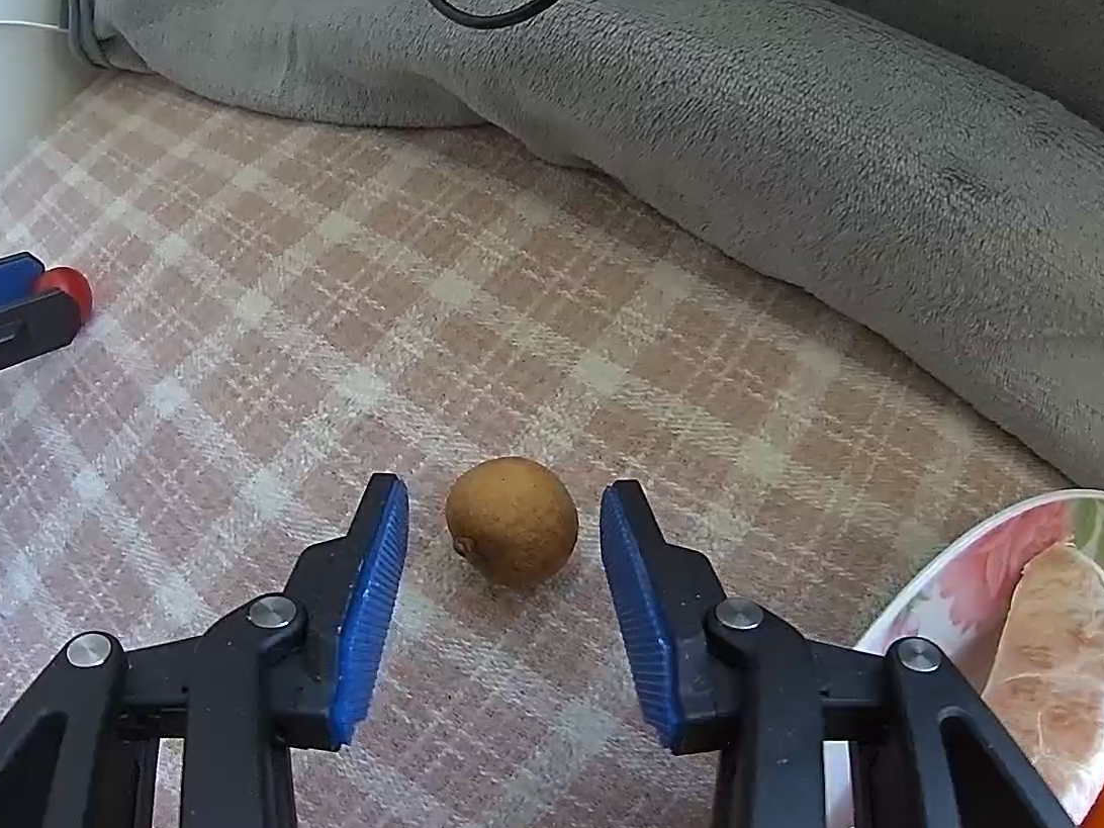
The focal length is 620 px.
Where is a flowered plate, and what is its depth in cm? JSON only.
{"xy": [939, 569], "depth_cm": 9.4}
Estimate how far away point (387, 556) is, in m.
0.10
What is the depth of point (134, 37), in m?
0.24
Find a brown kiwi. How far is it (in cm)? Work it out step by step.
Location: (512, 521)
Endpoints: (462, 474), (565, 564)
Size in pixels = √((565 - 462)² + (564 - 474)²) = 137 px
Real size ≈ 2.9 cm
Distance from the camera = focal length × real size / size in pixels = 620 × 2.9 / 137 = 13.1 cm
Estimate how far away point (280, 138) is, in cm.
22.4
